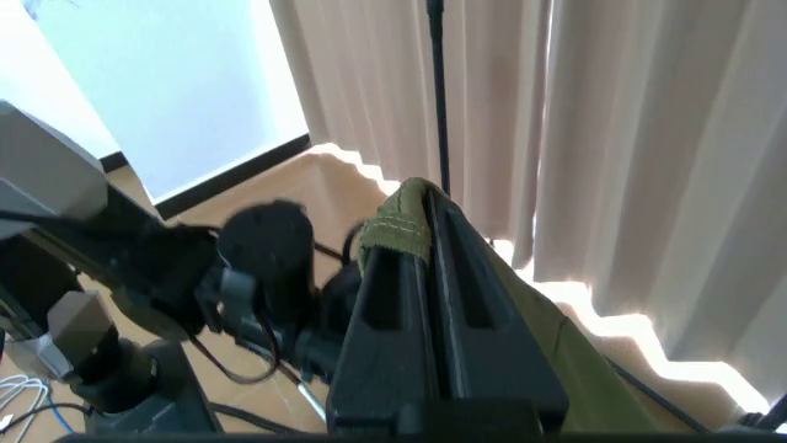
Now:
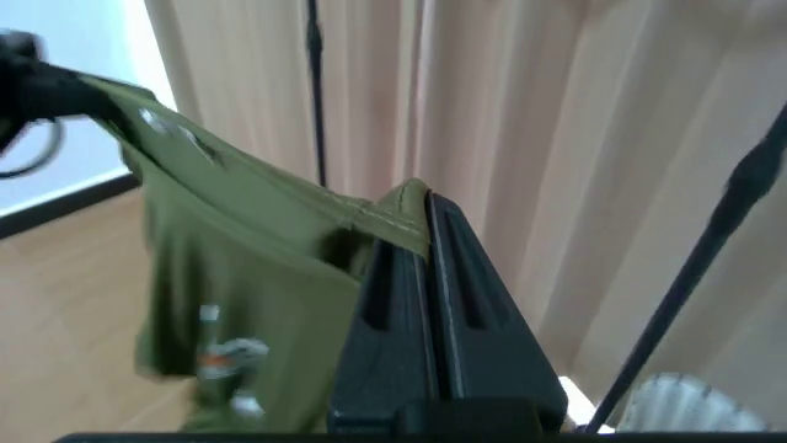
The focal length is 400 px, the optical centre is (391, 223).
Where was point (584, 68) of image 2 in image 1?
out of view
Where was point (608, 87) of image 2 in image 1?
out of view
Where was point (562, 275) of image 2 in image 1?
[724, 243]
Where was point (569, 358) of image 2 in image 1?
[730, 340]
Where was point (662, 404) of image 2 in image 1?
out of view
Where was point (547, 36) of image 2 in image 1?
out of view
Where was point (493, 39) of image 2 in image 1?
out of view
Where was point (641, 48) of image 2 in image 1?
out of view
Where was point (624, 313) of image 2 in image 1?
out of view
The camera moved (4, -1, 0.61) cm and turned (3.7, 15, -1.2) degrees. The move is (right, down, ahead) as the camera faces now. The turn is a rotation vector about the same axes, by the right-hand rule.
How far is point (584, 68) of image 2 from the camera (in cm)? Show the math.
In image 1: out of view, so can't triangulate
Depth ≈ 63.0 cm
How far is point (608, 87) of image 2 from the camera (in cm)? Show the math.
In image 1: out of view, so can't triangulate
Depth ≈ 63.2 cm
